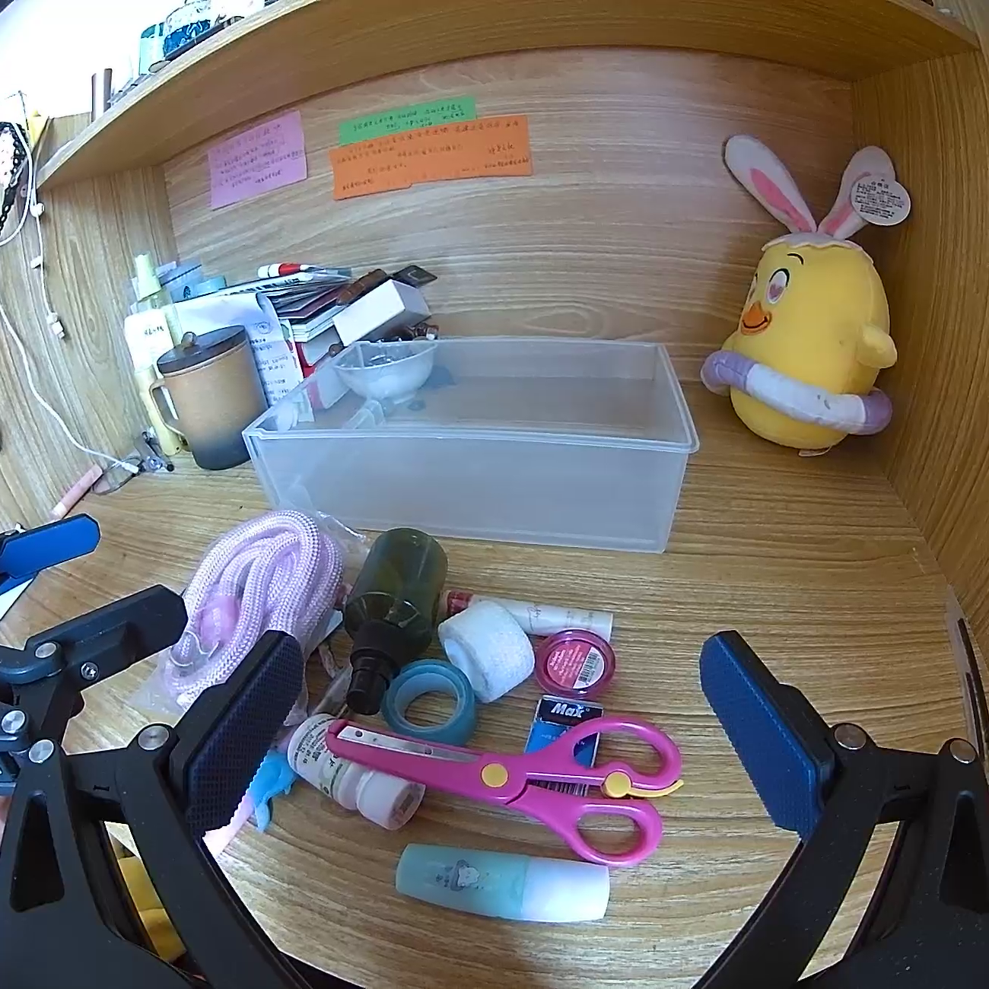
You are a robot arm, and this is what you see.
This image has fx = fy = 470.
<question>How far do you reckon the green bottle at (397, 589) is from the white gauze roll at (481, 640)? Answer in a sentence.</question>
<answer>The straight-line distance between the green bottle at (397, 589) and the white gauze roll at (481, 640) is 4.5 cm.</answer>
<question>How far do you reckon the yellow chick plush at (799, 365) is from the blue tape roll at (418, 678)? Answer in a sentence.</question>
<answer>The straight-line distance between the yellow chick plush at (799, 365) and the blue tape roll at (418, 678) is 30.0 cm.</answer>
<question>The white gauze roll at (481, 640) less wide than 1.6 cm? Write 1 for yes and 0 for no.</question>
<answer>0</answer>
<question>Range to the blue tape roll at (418, 678)? Answer in a sentence.</question>
<answer>From the lens, the blue tape roll at (418, 678) is about 18.7 cm away.</answer>
